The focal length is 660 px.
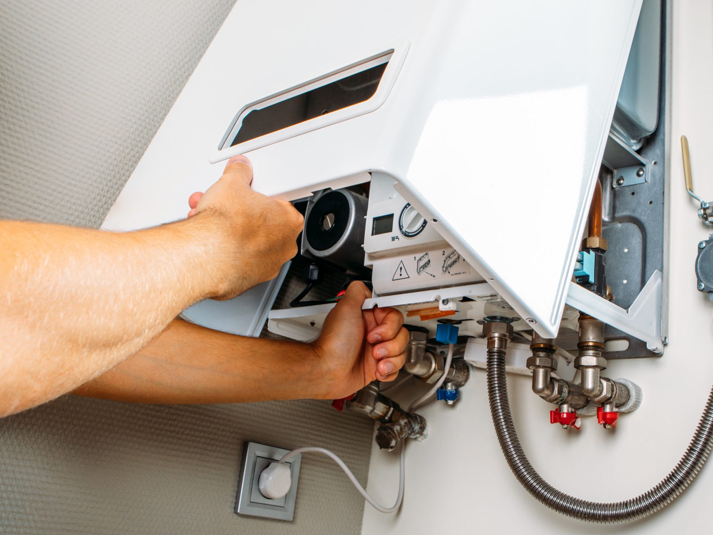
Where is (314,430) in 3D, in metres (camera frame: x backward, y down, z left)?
(-1.19, 0.29, 0.07)

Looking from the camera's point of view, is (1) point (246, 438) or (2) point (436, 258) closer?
(2) point (436, 258)

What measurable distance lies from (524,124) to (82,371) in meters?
0.48

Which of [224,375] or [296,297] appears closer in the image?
[224,375]

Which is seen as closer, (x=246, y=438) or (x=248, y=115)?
(x=248, y=115)

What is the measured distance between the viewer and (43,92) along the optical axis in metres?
0.99

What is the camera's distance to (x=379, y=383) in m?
1.16

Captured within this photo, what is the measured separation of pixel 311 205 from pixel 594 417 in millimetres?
511

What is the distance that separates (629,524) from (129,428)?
0.72 metres

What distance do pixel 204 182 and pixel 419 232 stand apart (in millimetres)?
266

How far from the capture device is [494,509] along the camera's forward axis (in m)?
1.03

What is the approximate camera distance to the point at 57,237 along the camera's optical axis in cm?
52

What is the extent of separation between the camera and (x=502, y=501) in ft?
3.36

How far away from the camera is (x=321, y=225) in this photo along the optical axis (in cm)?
93

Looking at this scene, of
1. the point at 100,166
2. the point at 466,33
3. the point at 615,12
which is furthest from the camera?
the point at 100,166

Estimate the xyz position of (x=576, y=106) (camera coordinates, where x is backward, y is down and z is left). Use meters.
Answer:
(-0.75, -0.19, -0.25)

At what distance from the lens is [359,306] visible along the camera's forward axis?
2.99ft

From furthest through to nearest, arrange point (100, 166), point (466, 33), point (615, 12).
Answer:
point (100, 166)
point (615, 12)
point (466, 33)

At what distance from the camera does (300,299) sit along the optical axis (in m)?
0.99

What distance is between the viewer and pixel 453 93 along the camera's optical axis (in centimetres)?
62

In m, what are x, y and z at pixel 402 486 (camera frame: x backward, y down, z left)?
(-1.17, 0.39, -0.08)

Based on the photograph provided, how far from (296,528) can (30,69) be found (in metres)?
0.83

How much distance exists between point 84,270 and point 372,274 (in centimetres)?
45
